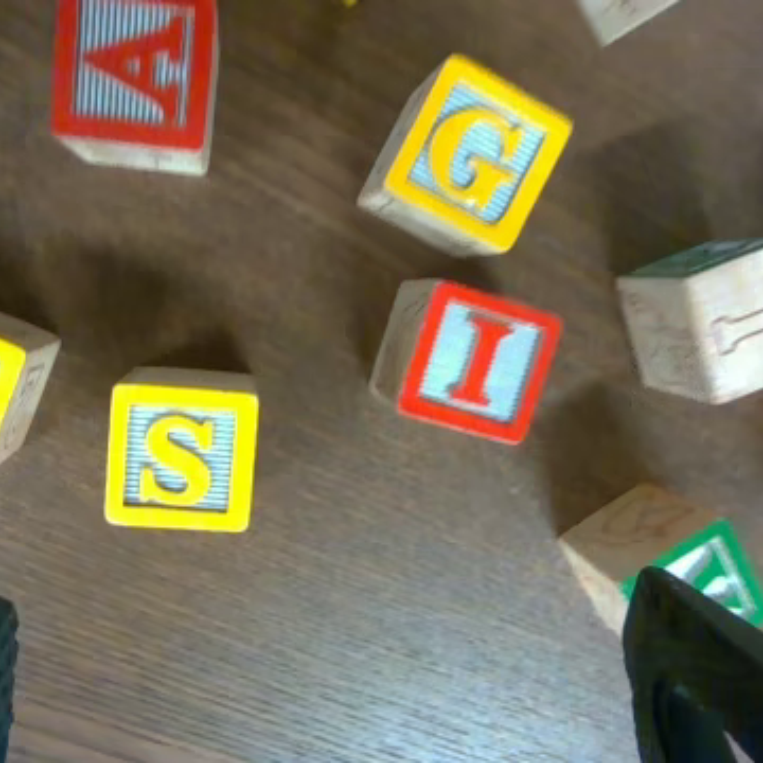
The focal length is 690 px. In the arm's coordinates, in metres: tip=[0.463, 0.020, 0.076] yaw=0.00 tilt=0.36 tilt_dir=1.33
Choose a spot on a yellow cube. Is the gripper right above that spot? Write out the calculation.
Yellow cube: pixel (185, 412)
Going straight down, the gripper lands at: (263, 474)
Offset right in the picture ≈ -0.018 m
Offset up in the picture ≈ 0.022 m
Picture right, in the arm's axes = (cos(yaw), sin(yaw)) = (cos(0.00), sin(0.00)) = (1.000, 0.000)
Picture up, in the arm's axes = (-sin(yaw), cos(yaw)) = (0.000, 1.000)
Move = offset right × picture right + offset up × picture up = -0.018 × (1.000, 0.000) + 0.022 × (0.000, 1.000) = (-0.018, 0.022) m
New position = tip + move = (0.463, 0.020) + (-0.018, 0.022) = (0.445, 0.042) m
Length of the move = √((-0.018)² + 0.022²) = 0.028 m
Lined up (within 0.02 m)? 0.028 ≥ 0.02, so no
